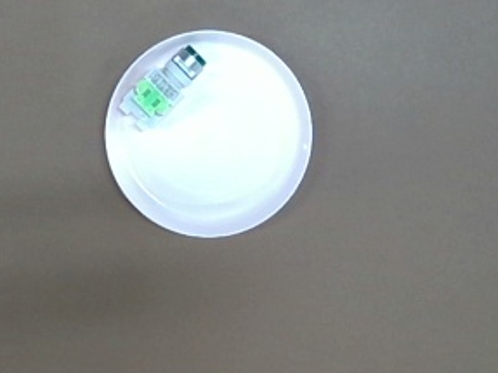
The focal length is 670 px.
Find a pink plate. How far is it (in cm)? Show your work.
Pixel: (229, 167)
Endpoints: (117, 88), (300, 180)
Size in the image = √((300 − 117)² + (180 − 88)²) = 205 px
Actual size ≈ 18.3 cm
Depth = focal length × actual size ÷ size in the image = 670 × 18.3 ÷ 205 = 59.8 cm
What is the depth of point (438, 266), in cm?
62.3
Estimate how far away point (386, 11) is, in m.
0.60
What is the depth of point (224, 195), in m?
0.62
